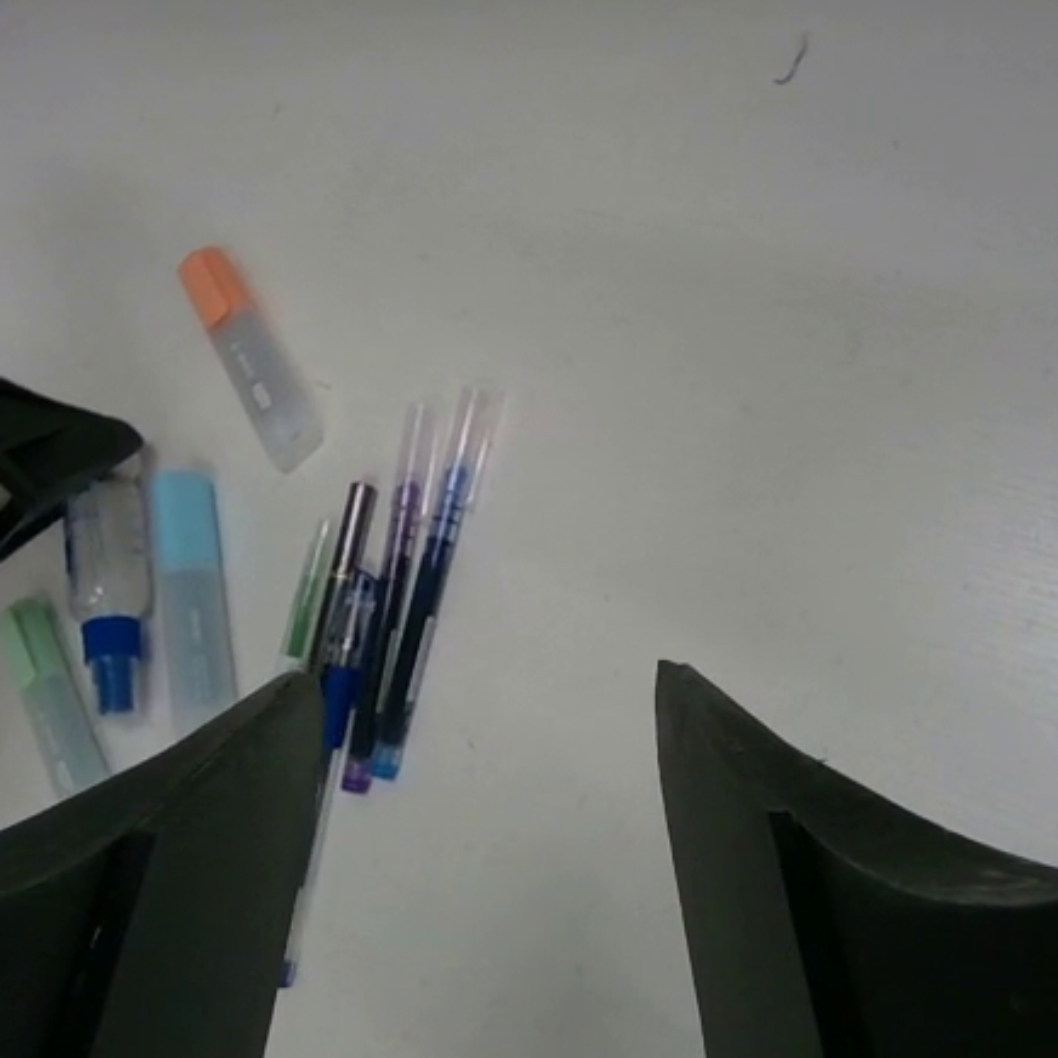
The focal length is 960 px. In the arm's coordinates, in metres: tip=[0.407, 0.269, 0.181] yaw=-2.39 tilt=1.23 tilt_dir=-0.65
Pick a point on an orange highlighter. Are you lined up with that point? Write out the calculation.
Orange highlighter: pixel (270, 391)
Spot straight below the gripper: (738, 777)
Error right in the picture ≈ -0.169 m
Error up in the picture ≈ 0.158 m
Picture right, in the arm's axes = (cos(yaw), sin(yaw)) = (cos(-2.39), sin(-2.39)) = (-0.731, -0.683)
Picture up, in the arm's axes = (-sin(yaw), cos(yaw)) = (0.683, -0.731)
Move = error right × picture right + error up × picture up = -0.169 × (-0.731, -0.683) + 0.158 × (0.683, -0.731) = (0.231, 0.000) m
Goal = tip + move = (0.407, 0.269) + (0.231, 0.000) = (0.638, 0.269) m
Length of the move = √(0.231² + 0.000²) = 0.231 m
Lined up (within 0.02 m)? 0.231 ≥ 0.02, so no
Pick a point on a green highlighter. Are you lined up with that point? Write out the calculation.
Green highlighter: pixel (27, 627)
Spot straight below the gripper: (738, 777)
Error right in the picture ≈ -0.307 m
Error up in the picture ≈ 0.080 m
Picture right, in the arm's axes = (cos(yaw), sin(yaw)) = (cos(-2.39), sin(-2.39)) = (-0.731, -0.683)
Picture up, in the arm's axes = (-sin(yaw), cos(yaw)) = (0.683, -0.731)
Move = error right × picture right + error up × picture up = -0.307 × (-0.731, -0.683) + 0.080 × (0.683, -0.731) = (0.279, 0.151) m
Goal = tip + move = (0.407, 0.269) + (0.279, 0.151) = (0.686, 0.420) m
Length of the move = √(0.279² + 0.151²) = 0.317 m
Lined up (within 0.02 m)? 0.317 ≥ 0.02, so no
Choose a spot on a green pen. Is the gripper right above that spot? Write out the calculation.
Green pen: pixel (309, 590)
Spot straight below the gripper: (738, 777)
Error right in the picture ≈ -0.154 m
Error up in the picture ≈ 0.077 m
Picture right, in the arm's axes = (cos(yaw), sin(yaw)) = (cos(-2.39), sin(-2.39)) = (-0.731, -0.683)
Picture up, in the arm's axes = (-sin(yaw), cos(yaw)) = (0.683, -0.731)
Move = error right × picture right + error up × picture up = -0.154 × (-0.731, -0.683) + 0.077 × (0.683, -0.731) = (0.165, 0.049) m
Goal = tip + move = (0.407, 0.269) + (0.165, 0.049) = (0.572, 0.318) m
Length of the move = √(0.165² + 0.049²) = 0.172 m
Lined up (within 0.02 m)? 0.172 ≥ 0.02, so no
